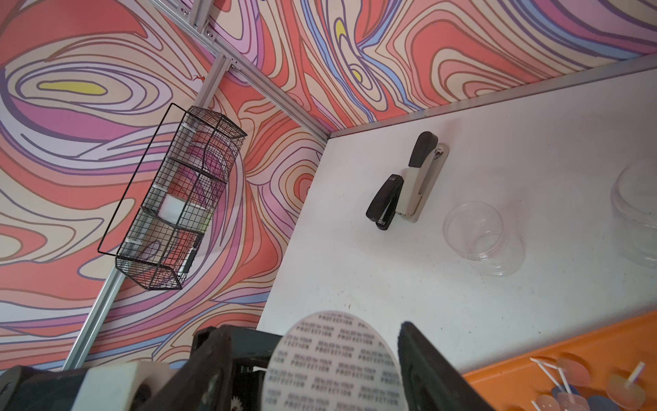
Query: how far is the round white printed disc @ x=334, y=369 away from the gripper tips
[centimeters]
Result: 1.4
